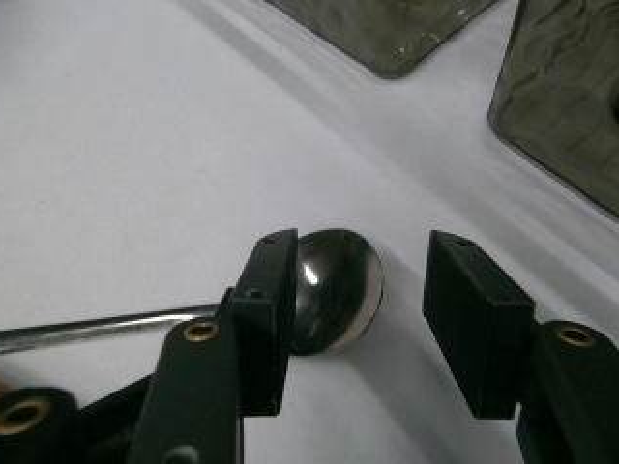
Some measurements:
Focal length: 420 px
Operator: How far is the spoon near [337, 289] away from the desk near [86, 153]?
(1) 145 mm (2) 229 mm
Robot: 1
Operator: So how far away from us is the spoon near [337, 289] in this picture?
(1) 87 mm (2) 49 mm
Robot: 1
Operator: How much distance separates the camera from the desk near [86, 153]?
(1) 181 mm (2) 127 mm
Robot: 1
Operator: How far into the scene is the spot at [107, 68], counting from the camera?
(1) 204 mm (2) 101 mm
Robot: 1
